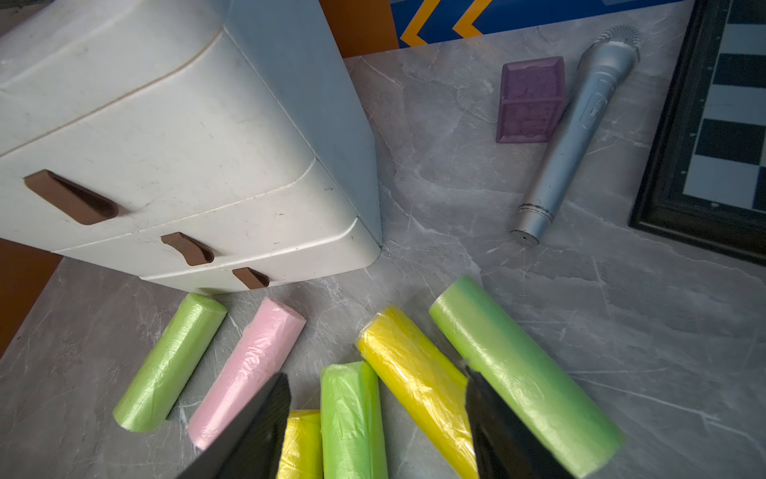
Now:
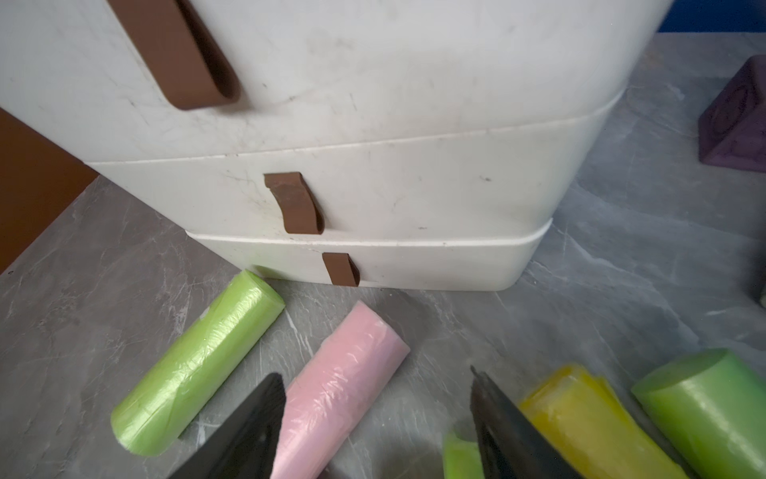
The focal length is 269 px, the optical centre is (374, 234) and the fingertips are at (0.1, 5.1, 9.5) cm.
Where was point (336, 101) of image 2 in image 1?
[169, 201]
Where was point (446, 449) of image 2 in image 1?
[322, 379]
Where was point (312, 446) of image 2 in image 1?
[243, 396]
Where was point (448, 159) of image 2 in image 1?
[250, 210]
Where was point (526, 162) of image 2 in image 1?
[288, 203]
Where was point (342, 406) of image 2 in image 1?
[257, 367]
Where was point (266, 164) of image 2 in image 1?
[158, 232]
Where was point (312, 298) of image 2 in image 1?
[246, 301]
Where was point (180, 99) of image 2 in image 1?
[84, 222]
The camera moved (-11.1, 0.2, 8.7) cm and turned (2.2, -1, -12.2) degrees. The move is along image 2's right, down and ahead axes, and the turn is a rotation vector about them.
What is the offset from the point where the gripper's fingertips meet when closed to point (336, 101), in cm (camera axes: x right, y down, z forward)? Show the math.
Match in image 1: (169, 201)
Lens distortion: small
Corrected for the turn = (169, 201) rotated by (-2.2, 1, 12.2) degrees = (188, 171)
Disparity in x = 188 − 336 = -148 px
Pixels from centre = 188 − 374 = -186 px
Depth = (focal length × move right − pixels from centre × move ahead) ÷ disparity = (269 × (-11.1) − (-186) × 8.7) ÷ (-148) = (-2985.9 − (-1618.2)) ÷ (-148) = -1367.7 ÷ (-148) = 9.2 cm
Right of the camera ≈ -1.3 cm
Down from the camera ≈ -4.2 cm
From the fingertips = (right, down, depth) − fingertips = (-1.3, -4.2, 9.2) − (0.1, 5.1, 9.5) = (-1.4, -9.3, -0.3) cm
Would closing now pinch that exact spot? no
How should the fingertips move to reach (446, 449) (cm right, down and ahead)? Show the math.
Match in image 1: (322, 379)
Lens distortion: small
Corrected for the turn = (322, 379) rotated by (-2.2, 1, 12.2) degrees = (295, 378)
Disparity in x = 295 − 446 = -151 px
Pixels from centre = 295 − 374 = -79 px
Depth = (focal length × move right − pixels from centre × move ahead) ÷ disparity = (269 × (-11.1) − (-79) × 8.7) ÷ (-151) = (-2985.9 − (-687.3)) ÷ (-151) = -2298.6 ÷ (-151) = 15.2 cm
Right of the camera ≈ 4.1 cm
Down from the camera ≈ 11.4 cm
From the fingertips = (right, down, depth) − fingertips = (4.1, 11.4, 15.2) − (0.1, 5.1, 9.5) = (4.0, 6.3, 5.7) cm
Would closing now pinch that exact spot? no
